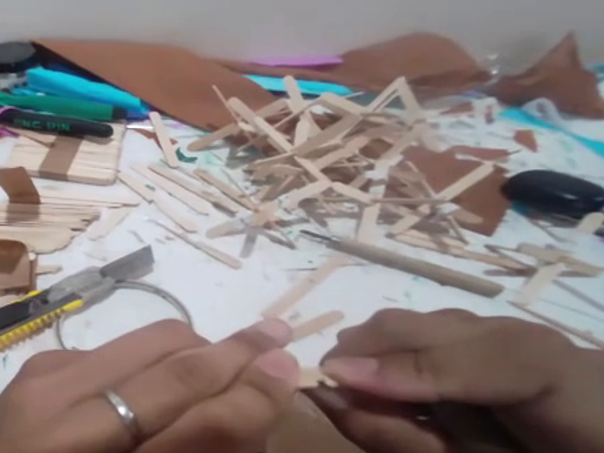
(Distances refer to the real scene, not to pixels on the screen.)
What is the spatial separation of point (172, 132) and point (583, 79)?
14.13 inches

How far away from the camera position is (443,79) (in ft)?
1.62

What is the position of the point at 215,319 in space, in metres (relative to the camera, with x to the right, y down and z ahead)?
(-0.051, 0.076, 0.270)

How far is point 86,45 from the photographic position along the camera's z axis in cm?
39.1

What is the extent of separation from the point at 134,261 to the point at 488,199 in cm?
29.8

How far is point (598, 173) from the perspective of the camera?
19.57 inches

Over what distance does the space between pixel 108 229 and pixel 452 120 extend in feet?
1.15

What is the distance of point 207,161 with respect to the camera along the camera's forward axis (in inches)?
15.10

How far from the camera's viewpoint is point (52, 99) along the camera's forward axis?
366 millimetres

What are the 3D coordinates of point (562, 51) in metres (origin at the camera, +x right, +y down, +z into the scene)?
(0.209, -0.204, 0.523)

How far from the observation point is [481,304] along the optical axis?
1.133 feet

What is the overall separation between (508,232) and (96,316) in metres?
0.32

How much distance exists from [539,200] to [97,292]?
0.35 meters

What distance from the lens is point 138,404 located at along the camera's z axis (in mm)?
101

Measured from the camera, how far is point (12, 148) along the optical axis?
1.041ft

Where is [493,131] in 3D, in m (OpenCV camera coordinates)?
(0.154, -0.111, 0.499)

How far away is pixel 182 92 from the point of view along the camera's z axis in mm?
409
